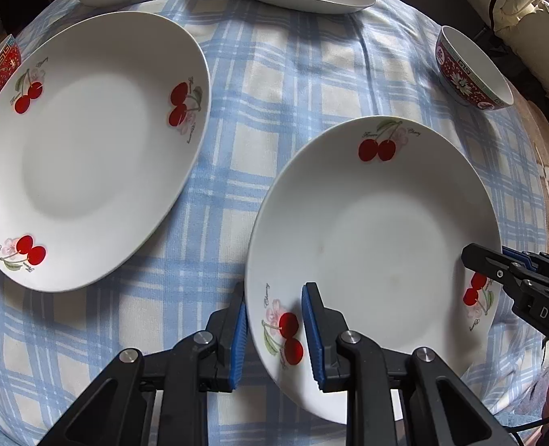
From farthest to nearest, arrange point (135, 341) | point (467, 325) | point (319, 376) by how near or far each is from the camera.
1. point (467, 325)
2. point (135, 341)
3. point (319, 376)

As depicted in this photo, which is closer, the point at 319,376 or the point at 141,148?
the point at 319,376

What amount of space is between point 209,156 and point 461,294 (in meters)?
0.197

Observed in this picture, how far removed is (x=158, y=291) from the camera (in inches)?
4.52

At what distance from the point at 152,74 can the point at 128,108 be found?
2.8cm

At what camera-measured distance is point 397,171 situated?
0.482ft

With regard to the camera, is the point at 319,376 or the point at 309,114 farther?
the point at 309,114

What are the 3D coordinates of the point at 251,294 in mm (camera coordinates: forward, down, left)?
(104, 31, 10)

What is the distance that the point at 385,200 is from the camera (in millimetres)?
148

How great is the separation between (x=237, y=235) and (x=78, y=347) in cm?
12.6

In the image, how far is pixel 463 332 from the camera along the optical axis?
13.1 centimetres

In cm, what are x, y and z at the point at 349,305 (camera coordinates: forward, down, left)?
(13.4, 4.7, -4.4)

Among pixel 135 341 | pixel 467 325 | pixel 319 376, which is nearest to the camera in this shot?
pixel 319 376

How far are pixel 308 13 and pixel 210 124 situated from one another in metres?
0.165

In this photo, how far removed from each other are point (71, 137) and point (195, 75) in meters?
0.094

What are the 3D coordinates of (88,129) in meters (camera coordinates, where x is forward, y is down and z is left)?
(0.120, -0.062, 0.122)

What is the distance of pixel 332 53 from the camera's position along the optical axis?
0.164 m

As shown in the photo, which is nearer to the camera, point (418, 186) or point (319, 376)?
point (319, 376)

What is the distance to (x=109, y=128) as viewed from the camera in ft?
0.408

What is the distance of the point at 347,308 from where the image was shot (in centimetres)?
13.4

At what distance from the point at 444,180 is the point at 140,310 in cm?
20.8

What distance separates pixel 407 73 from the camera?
171mm

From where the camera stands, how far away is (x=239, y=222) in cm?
13.0
